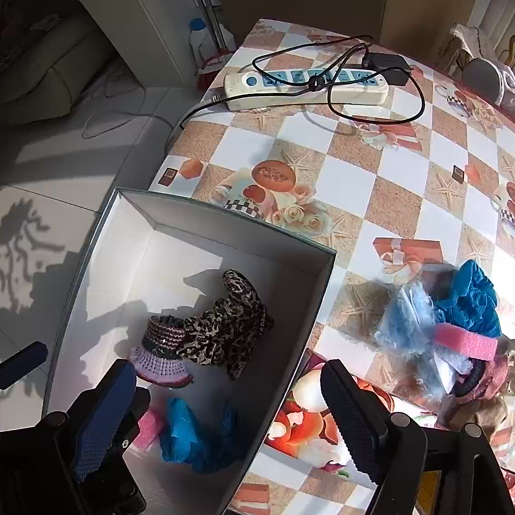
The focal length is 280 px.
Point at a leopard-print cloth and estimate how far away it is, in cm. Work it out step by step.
Pixel: (223, 334)
Endpoints: (200, 364), (253, 286)
Apparent size = sqrt((253 - 200)^2 + (364 - 286)^2) = 94 px
Actual size: about 9.0 cm
Depth = focal length * actual size / apparent size = 280 * 9.0 / 94 = 26.8 cm
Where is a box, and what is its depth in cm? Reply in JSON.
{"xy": [160, 253], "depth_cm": 32.3}
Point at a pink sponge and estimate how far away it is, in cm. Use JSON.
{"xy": [150, 424], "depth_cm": 27.9}
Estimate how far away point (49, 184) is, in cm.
112.2
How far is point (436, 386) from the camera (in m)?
0.215
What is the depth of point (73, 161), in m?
1.098
